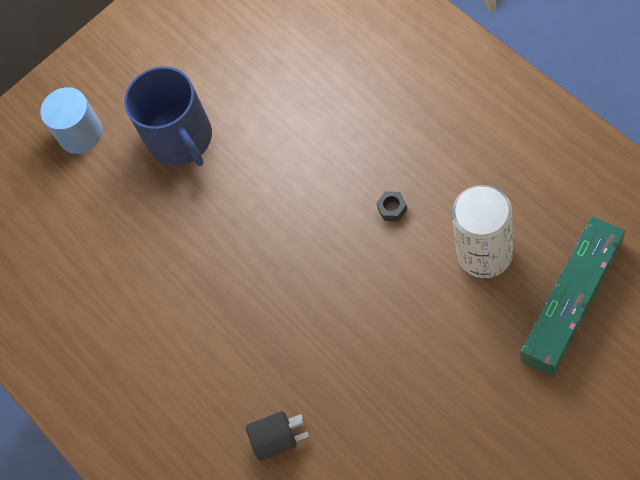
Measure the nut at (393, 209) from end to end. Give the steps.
True size ~ 3.9 cm
Edge pixels: (385, 192), (399, 220)
Apparent size = sqrt((399 - 385)**2 + (220 - 192)**2) = 31 px
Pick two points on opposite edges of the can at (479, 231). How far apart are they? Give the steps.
True size ~ 6.4 cm
Edge pixels: (454, 231), (512, 231)
Apparent size = 512 - 454 = 58 px
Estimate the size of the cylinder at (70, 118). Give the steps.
True size ~ 8.7 cm
Edge pixels: (52, 92), (90, 148)
Apparent size = sqrt((90 - 52)**2 + (148 - 92)**2) = 68 px
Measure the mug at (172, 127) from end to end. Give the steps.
True size ~ 12.9 cm
Edge pixels: (146, 70), (189, 162)
Apparent size = sqrt((189 - 146)**2 + (162 - 70)**2) = 102 px
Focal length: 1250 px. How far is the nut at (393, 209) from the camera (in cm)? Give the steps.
Depth = focal length * true size / apparent size = 1250 * 3.9 / 31 = 157.3 cm
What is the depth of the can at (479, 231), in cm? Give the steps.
Depth = focal length * true size / apparent size = 1250 * 6.4 / 58 = 137.9 cm
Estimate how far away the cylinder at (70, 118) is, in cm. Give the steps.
Depth = focal length * true size / apparent size = 1250 * 8.7 / 68 = 159.9 cm
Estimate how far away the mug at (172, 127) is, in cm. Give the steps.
Depth = focal length * true size / apparent size = 1250 * 12.9 / 102 = 158.1 cm
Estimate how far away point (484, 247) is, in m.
1.382
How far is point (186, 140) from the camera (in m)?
1.508
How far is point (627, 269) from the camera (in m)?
1.447
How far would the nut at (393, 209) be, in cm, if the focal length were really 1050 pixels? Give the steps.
Depth = focal length * true size / apparent size = 1050 * 3.9 / 31 = 132.1 cm
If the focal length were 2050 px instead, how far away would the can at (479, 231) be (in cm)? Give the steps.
Depth = focal length * true size / apparent size = 2050 * 6.4 / 58 = 226.2 cm
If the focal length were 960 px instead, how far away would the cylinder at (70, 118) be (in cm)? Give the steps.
Depth = focal length * true size / apparent size = 960 * 8.7 / 68 = 122.8 cm
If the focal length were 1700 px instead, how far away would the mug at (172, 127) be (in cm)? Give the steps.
Depth = focal length * true size / apparent size = 1700 * 12.9 / 102 = 215.0 cm
